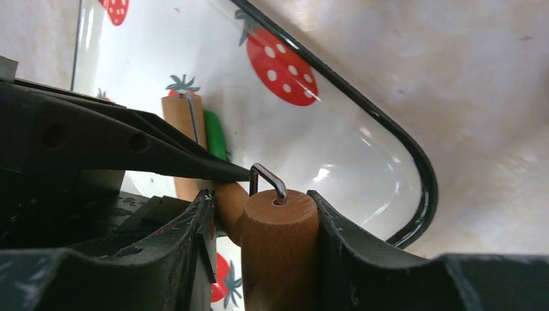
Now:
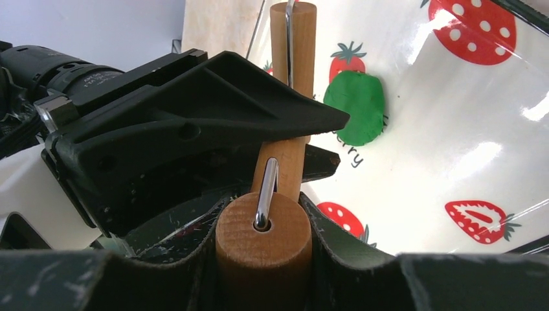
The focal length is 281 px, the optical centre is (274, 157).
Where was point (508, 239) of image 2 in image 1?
hidden
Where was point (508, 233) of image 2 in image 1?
hidden
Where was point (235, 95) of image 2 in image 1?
moved
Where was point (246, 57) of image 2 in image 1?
[73, 82]
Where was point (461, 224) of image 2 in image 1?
hidden
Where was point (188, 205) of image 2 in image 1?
moved
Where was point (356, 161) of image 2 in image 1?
hidden
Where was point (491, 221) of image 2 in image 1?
hidden
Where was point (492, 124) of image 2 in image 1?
[315, 160]
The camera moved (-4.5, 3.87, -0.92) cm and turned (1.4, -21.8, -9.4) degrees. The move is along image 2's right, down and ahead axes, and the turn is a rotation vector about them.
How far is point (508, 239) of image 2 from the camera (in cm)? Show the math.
In image 1: hidden, so can't triangulate
Estimated depth ≈ 18.4 cm
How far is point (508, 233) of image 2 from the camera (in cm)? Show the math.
In image 1: hidden, so can't triangulate
Estimated depth ≈ 18.4 cm
